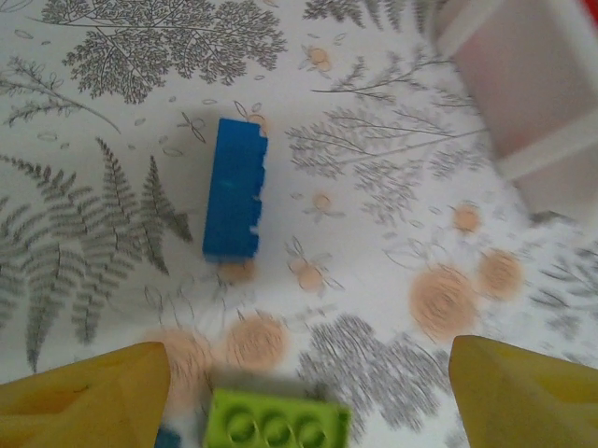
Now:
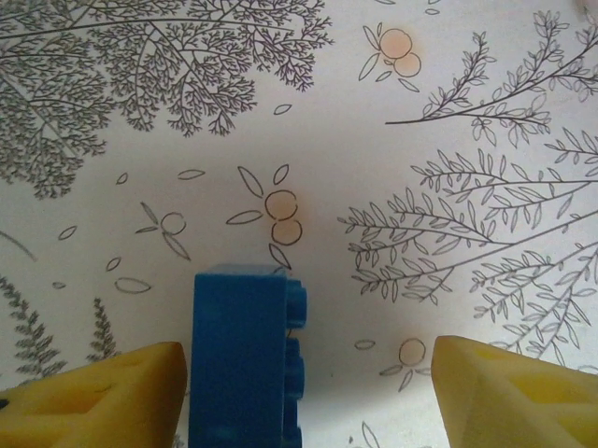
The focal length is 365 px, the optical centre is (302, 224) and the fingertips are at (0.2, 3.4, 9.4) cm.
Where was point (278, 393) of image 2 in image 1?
[253, 170]
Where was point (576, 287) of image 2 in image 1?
[409, 181]
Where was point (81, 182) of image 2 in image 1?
[150, 98]
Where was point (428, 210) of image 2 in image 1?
[332, 133]
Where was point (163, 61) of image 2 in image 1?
[199, 47]
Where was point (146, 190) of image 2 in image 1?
[185, 106]
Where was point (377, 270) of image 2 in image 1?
[305, 159]
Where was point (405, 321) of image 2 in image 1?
[319, 186]
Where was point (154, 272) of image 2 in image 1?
[185, 146]
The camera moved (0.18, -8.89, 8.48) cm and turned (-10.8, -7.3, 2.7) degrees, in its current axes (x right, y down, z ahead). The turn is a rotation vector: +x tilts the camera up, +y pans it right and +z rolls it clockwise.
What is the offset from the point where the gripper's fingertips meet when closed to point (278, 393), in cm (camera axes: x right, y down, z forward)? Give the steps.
Match in image 1: (253, 170)
Lens distortion: small
With the camera's turn undone = (253, 170) rotated by (10.8, 7.3, -2.7) degrees = (294, 99)
Parallax in y = 99 - 393 = -294 px
Pixels from centre = 99 - 224 = -125 px
Depth = (focal length × move down - pixels from centre × move ahead) / parallax = (365 × (-8.89) - (-125) × 8.48) / (-294) = (-3244.85 - (-1060)) / (-294) = -2184.85 / (-294) = 7.4 cm
Right of the camera = (x - centre x) × depth / focal length = (278 - 302) × 7.4 / 365 = -0.5 cm
Down from the camera = (y - centre y) × depth / focal length = (393 - 224) × 7.4 / 365 = 3.4 cm
From the fingertips = (right, down, depth) - fingertips = (-0.5, 3.4, 7.4) - (0.2, 3.4, 9.4) = (-0.7, 0.0, -2.0) cm
Would the fingertips close on that exact spot? yes
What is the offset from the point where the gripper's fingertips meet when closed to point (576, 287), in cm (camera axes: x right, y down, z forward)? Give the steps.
Match in image 1: (409, 181)
Lens distortion: small
With the camera's turn undone = (409, 181) rotated by (10.8, 7.3, -2.7) degrees = (464, 98)
Parallax in y = 98 - 287 = -189 px
Pixels from centre = 98 - 224 = -126 px
Depth = (focal length × move down - pixels from centre × move ahead) / parallax = (365 × (-8.89) - (-126) × 8.48) / (-189) = (-3244.85 - (-1068.48)) / (-189) = -2176.37 / (-189) = 11.5 cm
Right of the camera = (x - centre x) × depth / focal length = (576 - 302) × 11.5 / 365 = 8.6 cm
Down from the camera = (y - centre y) × depth / focal length = (287 - 224) × 11.5 / 365 = 2.0 cm
From the fingertips = (right, down, depth) - fingertips = (8.6, 2.0, 11.5) - (0.2, 3.4, 9.4) = (8.4, -1.4, 2.1) cm
Would the fingertips close on that exact spot? no
